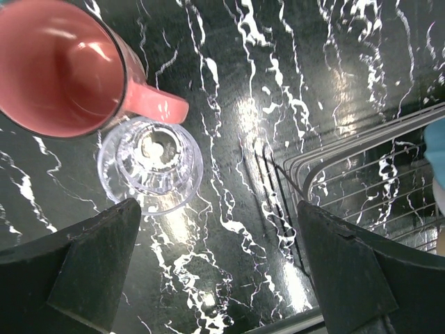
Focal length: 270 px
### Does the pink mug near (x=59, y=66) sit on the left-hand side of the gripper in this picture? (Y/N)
Y

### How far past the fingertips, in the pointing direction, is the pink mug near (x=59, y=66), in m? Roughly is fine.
Approx. 0.15 metres.

